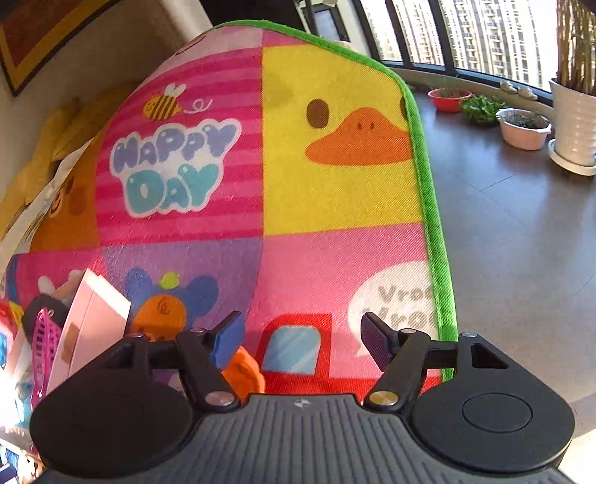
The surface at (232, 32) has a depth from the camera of 23.7 cm.
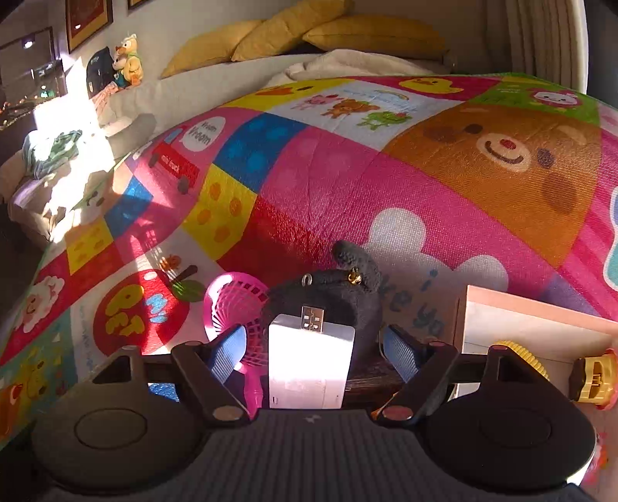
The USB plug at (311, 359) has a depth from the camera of 15.8 cm.
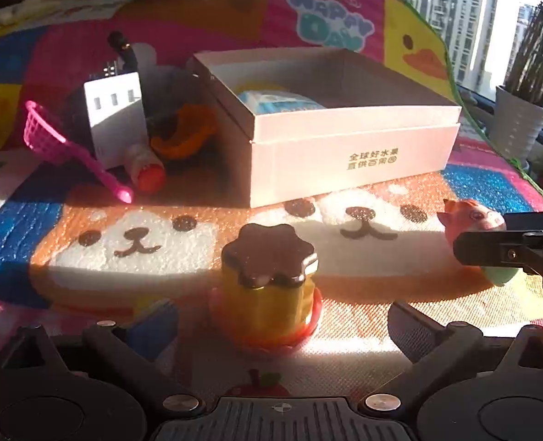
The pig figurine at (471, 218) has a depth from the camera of 16.9 cm.
